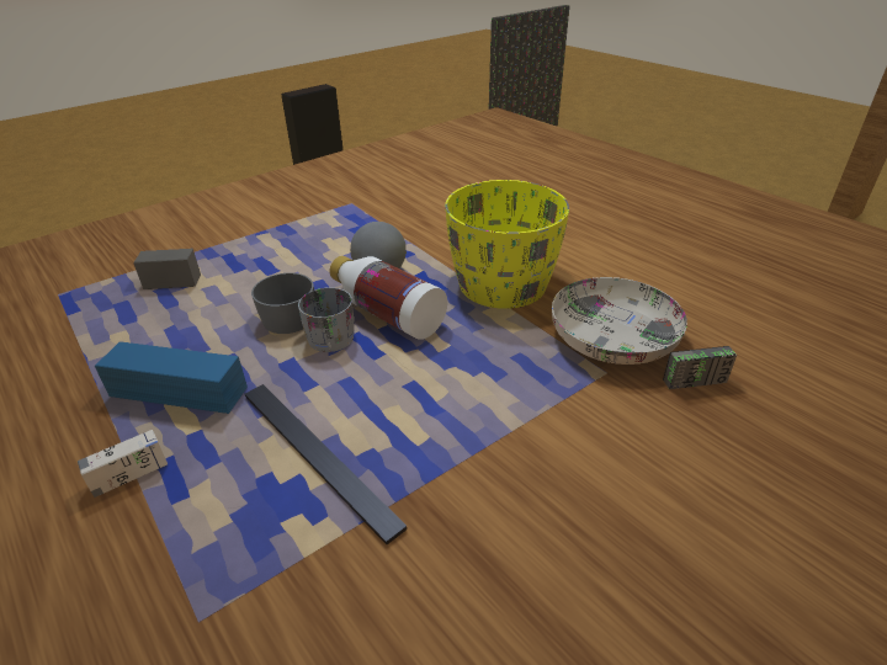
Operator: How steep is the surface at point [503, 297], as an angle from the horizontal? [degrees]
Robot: 77 deg
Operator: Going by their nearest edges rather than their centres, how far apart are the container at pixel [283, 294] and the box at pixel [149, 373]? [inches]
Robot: 3.2 inches
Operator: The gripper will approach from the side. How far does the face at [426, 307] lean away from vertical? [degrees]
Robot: 0 deg
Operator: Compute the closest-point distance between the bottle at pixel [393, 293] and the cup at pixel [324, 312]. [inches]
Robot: 0.6 inches
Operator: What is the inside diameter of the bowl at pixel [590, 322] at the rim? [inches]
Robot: 5.1 inches
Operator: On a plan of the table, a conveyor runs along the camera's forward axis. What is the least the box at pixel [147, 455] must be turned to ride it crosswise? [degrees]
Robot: 36 deg
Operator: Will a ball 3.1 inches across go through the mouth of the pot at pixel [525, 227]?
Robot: Yes
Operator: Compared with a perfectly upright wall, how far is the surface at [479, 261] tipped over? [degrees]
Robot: 8 deg
